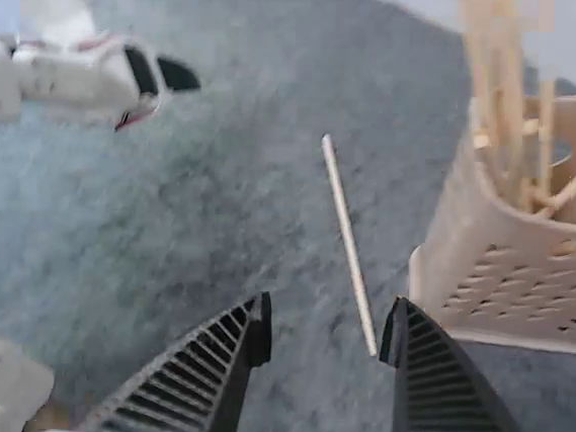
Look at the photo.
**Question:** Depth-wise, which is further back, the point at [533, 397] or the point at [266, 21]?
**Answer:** Probably the point at [266, 21].

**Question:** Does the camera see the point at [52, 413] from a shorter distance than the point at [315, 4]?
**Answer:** yes

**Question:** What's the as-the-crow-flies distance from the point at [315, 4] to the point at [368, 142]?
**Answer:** Straight line: 22 centimeters.

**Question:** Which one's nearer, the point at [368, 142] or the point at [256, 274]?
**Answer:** Should be the point at [256, 274].

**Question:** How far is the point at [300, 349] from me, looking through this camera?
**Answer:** About 30 centimeters from the camera.

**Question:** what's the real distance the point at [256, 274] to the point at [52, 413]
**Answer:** I get 15 centimeters.

